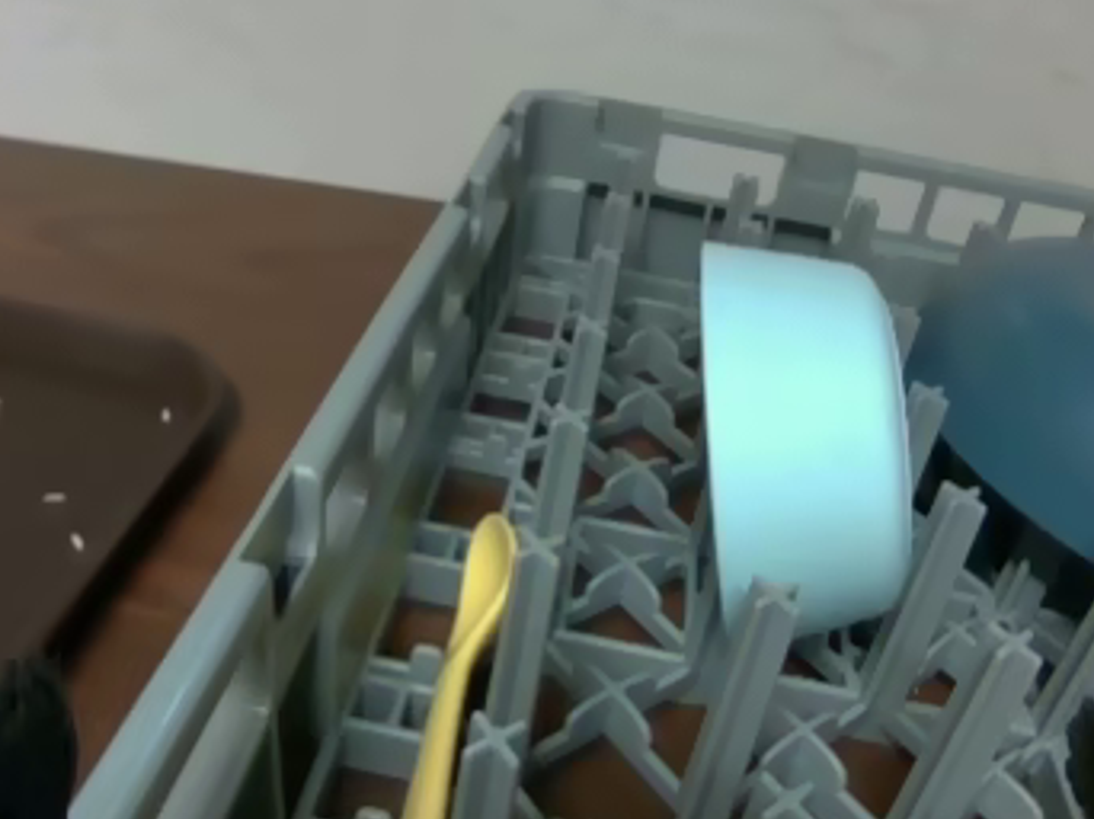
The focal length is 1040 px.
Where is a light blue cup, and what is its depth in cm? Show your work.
Pixel: (810, 478)
Endpoints: (795, 257), (820, 627)
Size in the image = sqrt((820 - 795)^2 + (627 - 257)^2) = 371 px
True size ≈ 9.8 cm
Depth = focal length * true size / size in the image = 1040 * 9.8 / 371 = 27.5 cm
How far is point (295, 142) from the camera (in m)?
0.603
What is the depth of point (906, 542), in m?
0.261
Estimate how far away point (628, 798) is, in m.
0.282
